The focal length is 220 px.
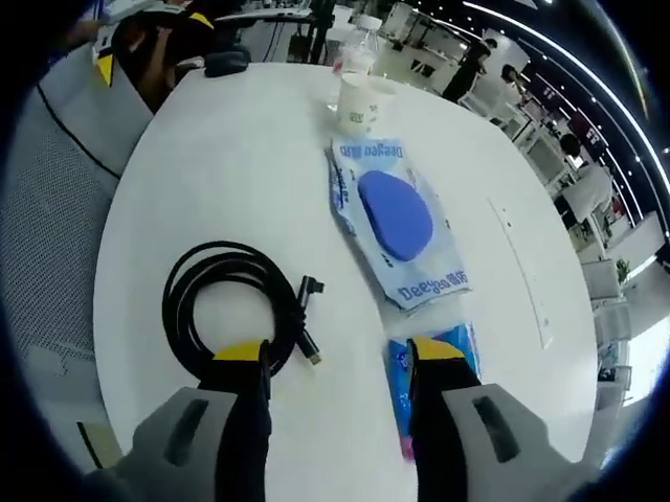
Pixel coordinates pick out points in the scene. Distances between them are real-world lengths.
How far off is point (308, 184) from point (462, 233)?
207mm

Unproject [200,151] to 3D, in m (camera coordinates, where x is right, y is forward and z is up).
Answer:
(-0.170, 0.216, 0.118)

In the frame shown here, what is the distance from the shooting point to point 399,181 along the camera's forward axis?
252 millimetres

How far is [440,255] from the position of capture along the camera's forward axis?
0.219 meters

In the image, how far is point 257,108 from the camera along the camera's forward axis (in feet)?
0.921

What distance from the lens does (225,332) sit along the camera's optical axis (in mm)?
145

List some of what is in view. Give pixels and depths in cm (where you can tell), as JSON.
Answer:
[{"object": "small blue packet", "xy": [401, 386], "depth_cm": 14.9}, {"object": "coiled black cable", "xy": [230, 303]}]

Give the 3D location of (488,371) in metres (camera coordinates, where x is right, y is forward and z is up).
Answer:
(0.173, 0.181, -0.145)

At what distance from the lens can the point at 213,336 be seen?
0.140 metres

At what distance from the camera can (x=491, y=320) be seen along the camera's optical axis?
0.214 meters

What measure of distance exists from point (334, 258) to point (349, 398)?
0.402 feet

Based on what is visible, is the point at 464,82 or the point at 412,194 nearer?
the point at 412,194

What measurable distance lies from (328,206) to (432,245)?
0.389 ft

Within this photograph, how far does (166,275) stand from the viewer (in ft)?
0.485

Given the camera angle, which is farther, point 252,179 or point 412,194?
point 412,194

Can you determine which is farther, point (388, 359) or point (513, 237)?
point (513, 237)

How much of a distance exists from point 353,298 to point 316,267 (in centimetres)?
4.2

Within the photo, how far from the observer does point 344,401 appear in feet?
0.469
